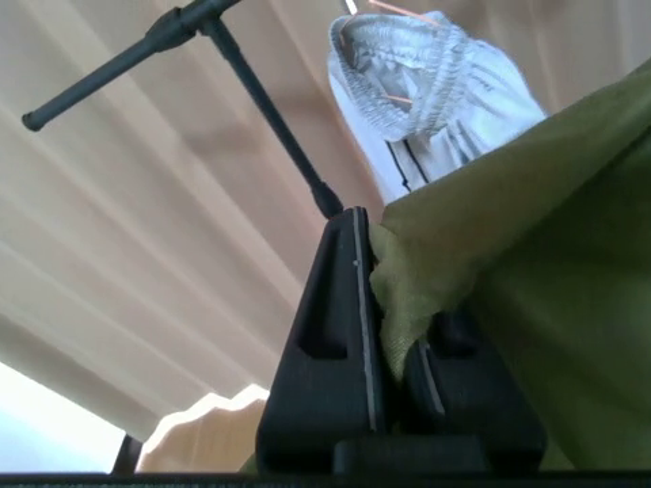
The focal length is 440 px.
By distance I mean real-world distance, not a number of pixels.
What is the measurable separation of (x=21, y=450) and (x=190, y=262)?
841 millimetres

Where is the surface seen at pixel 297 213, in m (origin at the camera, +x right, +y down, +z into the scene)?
(-0.059, -0.066, 0.954)

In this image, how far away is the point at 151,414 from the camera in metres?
1.604

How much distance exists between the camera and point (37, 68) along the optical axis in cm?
75.2

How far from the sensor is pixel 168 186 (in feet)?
3.004

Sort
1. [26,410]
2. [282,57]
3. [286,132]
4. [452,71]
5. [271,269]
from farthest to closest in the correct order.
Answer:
[26,410] → [271,269] → [282,57] → [286,132] → [452,71]

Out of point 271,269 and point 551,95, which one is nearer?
point 551,95

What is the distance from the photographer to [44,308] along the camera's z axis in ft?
3.905

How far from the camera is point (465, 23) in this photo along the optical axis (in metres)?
0.699

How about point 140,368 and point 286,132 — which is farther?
point 140,368

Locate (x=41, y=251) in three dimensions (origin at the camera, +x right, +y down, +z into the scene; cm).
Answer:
(-66.0, 1.7, 104.8)

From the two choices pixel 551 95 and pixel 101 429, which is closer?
pixel 551 95

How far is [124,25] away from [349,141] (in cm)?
41.2

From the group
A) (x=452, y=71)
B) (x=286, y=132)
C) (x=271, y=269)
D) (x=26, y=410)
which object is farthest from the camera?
(x=26, y=410)

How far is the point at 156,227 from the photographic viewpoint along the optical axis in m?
0.988

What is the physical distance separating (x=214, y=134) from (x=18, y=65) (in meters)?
0.329

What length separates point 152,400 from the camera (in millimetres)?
1531

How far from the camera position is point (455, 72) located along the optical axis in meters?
0.414

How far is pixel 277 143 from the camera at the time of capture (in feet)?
2.739

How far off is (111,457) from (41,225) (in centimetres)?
97.6

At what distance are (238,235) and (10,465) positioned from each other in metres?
0.988

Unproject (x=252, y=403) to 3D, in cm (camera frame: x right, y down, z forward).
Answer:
(-24.4, 53.5, 150.0)

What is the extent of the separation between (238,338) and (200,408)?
479 mm
